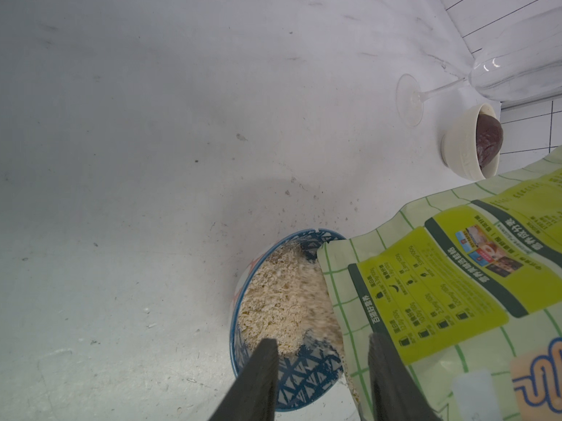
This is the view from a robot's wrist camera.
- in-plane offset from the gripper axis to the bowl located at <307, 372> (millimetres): left 1; down 107
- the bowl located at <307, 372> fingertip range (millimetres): 119
